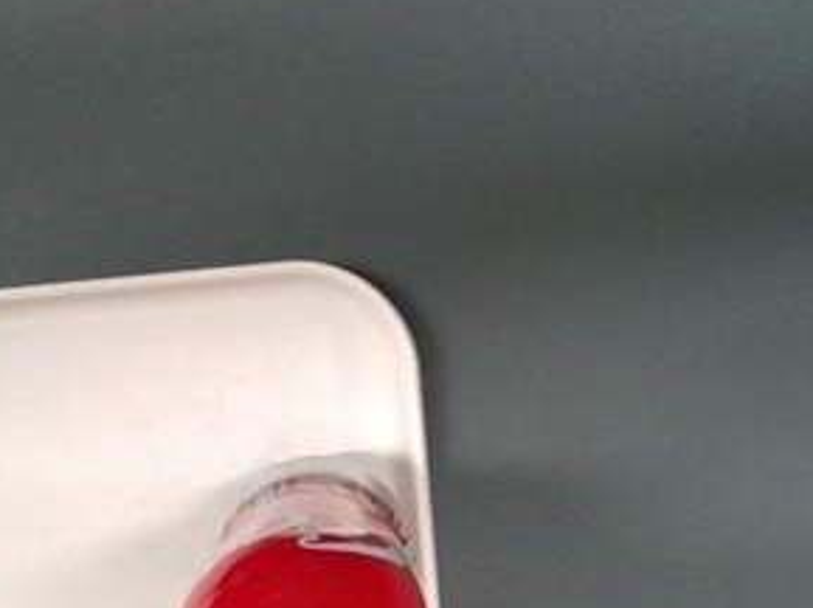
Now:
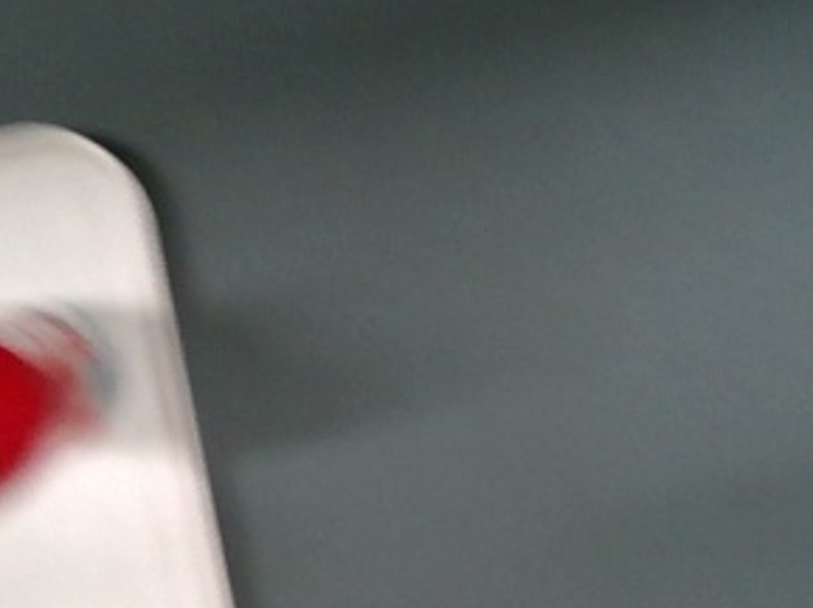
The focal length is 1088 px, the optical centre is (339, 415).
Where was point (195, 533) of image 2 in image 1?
out of view
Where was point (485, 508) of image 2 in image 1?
out of view
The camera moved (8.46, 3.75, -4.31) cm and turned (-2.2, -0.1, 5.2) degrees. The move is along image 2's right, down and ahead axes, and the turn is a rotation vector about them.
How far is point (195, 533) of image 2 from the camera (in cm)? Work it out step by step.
Same point in image 1: out of view, so can't triangulate
Estimated depth ~ 39.0 cm
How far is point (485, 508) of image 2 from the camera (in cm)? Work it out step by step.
Same point in image 1: out of view, so can't triangulate
Estimated depth ~ 39.4 cm
